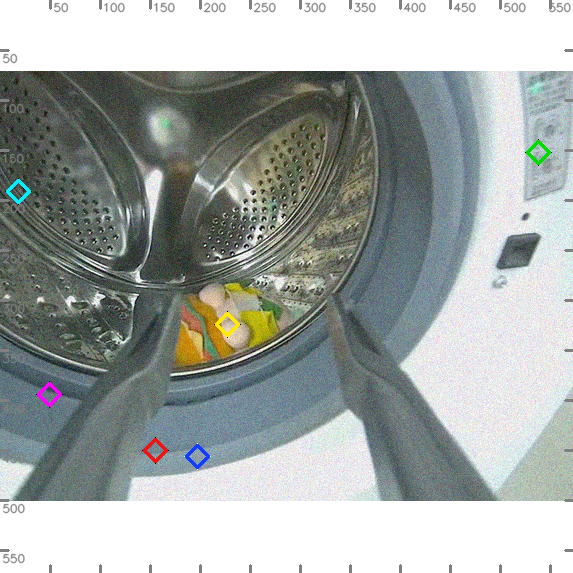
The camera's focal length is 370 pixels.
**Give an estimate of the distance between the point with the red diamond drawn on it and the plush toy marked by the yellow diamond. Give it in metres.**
Approx. 0.191 metres.

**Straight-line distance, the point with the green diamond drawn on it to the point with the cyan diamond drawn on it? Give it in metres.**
Approx. 0.574 metres.

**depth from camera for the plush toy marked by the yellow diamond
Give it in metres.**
Approx. 0.439 metres.

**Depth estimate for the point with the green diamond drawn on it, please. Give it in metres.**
Approx. 0.193 metres.

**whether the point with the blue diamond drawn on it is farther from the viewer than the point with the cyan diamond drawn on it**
No.

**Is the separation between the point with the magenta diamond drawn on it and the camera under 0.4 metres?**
Yes.

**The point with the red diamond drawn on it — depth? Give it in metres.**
Approx. 0.265 metres.

